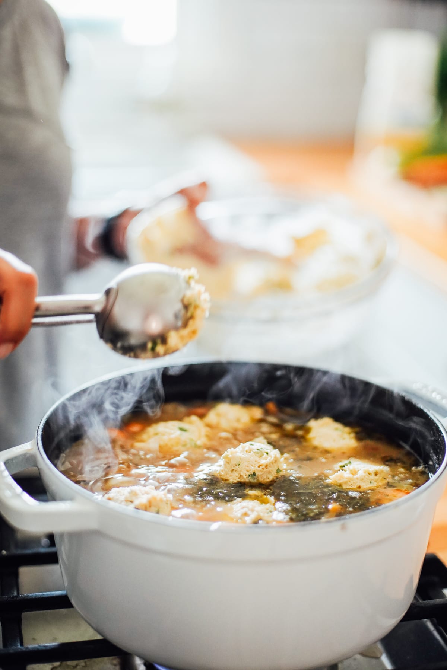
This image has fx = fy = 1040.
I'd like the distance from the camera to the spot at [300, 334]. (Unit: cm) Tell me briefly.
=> The spot at [300, 334] sits about 86 centimetres away.
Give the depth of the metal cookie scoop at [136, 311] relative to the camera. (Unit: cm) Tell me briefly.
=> The depth is 62 centimetres.
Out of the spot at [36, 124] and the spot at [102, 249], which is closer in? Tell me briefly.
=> Looks like the spot at [36, 124].
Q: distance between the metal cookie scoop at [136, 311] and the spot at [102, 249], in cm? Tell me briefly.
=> roughly 32 centimetres
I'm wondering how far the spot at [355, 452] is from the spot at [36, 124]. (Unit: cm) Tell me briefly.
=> The distance is about 31 centimetres.
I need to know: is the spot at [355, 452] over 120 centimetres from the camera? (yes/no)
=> no
